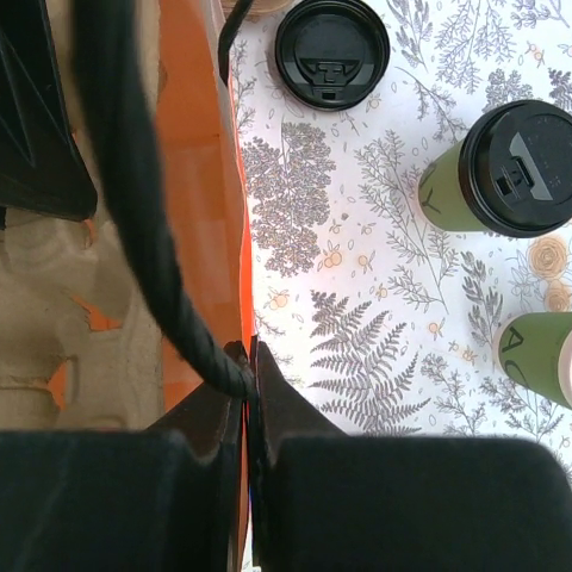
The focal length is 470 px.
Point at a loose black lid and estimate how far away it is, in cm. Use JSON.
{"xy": [331, 54], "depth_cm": 38.7}
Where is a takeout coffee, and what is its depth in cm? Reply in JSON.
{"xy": [514, 167], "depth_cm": 29.8}
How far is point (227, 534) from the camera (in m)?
0.06
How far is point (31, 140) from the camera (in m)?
0.13
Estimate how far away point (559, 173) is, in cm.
30.1
